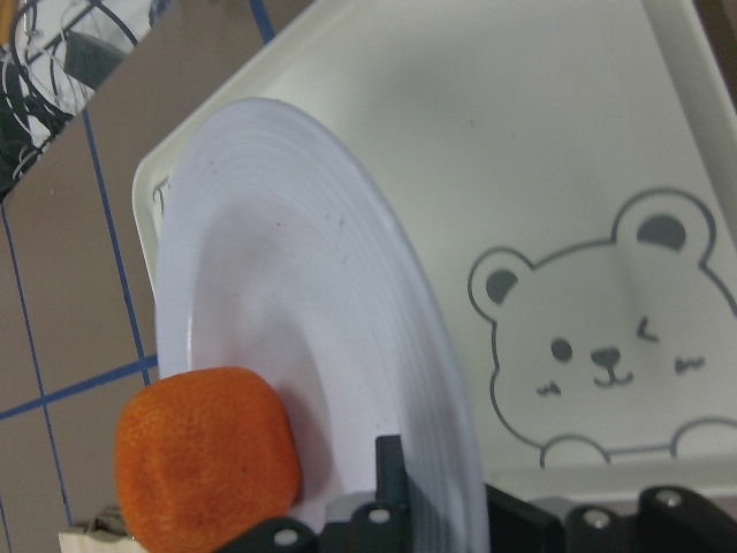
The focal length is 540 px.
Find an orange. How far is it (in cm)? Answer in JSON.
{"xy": [207, 455], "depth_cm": 26.0}
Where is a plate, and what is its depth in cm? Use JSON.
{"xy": [299, 288], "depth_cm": 22.7}
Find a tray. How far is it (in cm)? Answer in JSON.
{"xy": [518, 150], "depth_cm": 23.6}
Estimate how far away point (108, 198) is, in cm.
47.1
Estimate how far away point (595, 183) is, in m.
0.218
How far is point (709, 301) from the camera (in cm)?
19.7
